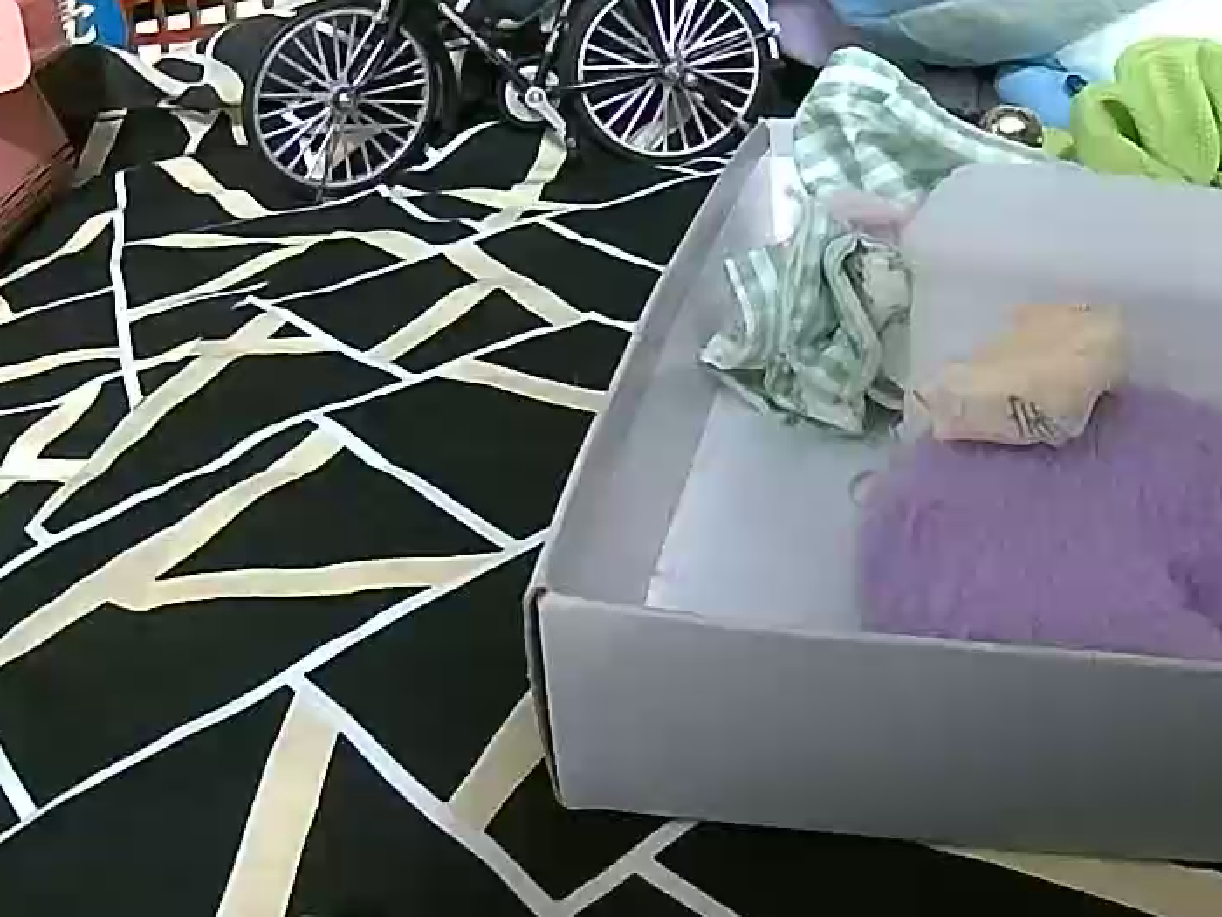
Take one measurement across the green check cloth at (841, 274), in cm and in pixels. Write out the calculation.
True size: about 7.0 cm
Edges: (763, 410), (938, 106)
Size in the image = sqrt((938 - 763)^2 + (410 - 106)^2) = 351 px
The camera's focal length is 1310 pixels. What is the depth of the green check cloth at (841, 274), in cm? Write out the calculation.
Distance from the camera = focal length * true size / size in the image = 1310 * 7.0 / 351 = 26.1 cm
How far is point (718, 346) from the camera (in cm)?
25.5
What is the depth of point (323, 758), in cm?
18.4
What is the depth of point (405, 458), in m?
0.253
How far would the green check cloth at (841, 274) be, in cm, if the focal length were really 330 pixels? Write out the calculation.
Distance from the camera = focal length * true size / size in the image = 330 * 7.0 / 351 = 6.6 cm
